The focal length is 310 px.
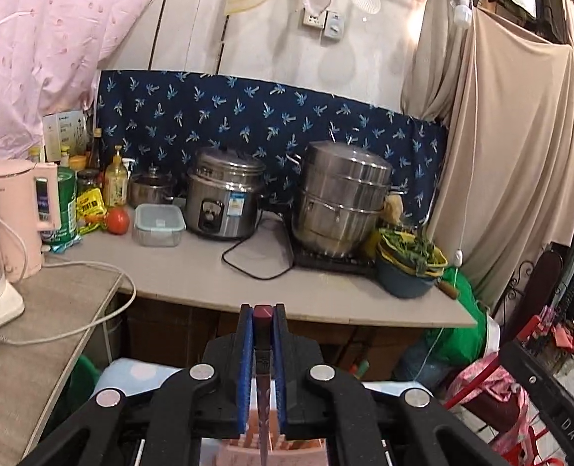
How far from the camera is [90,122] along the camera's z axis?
0.991 metres

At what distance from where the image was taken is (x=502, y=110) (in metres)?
0.978

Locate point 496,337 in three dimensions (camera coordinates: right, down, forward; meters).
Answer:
(0.909, 0.442, 1.031)

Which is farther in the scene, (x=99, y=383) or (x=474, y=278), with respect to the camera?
(x=474, y=278)

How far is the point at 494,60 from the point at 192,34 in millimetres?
1261

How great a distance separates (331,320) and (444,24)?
1249 millimetres

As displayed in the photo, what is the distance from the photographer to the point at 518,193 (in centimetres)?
107.9

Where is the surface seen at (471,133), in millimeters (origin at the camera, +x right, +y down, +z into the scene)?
(748, -395, 1022)

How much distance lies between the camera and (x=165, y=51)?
1005 millimetres

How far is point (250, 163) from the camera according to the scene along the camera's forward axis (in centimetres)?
92.1

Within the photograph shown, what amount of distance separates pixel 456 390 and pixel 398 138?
1019 millimetres

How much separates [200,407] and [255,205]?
0.929m

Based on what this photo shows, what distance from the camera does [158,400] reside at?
2.42 inches

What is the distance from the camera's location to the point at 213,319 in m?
0.837

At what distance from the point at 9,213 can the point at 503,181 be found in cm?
165.5

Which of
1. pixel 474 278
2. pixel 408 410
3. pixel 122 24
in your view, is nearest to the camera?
pixel 408 410

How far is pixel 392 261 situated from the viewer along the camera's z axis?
865 millimetres

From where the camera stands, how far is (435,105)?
1113 mm

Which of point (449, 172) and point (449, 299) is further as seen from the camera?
point (449, 172)

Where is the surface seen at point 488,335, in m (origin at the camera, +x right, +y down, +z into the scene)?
(0.853, 0.424, 1.029)

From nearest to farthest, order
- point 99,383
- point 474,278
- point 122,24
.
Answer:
point 99,383 → point 122,24 → point 474,278

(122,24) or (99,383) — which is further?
(122,24)

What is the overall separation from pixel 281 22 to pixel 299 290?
3.384ft
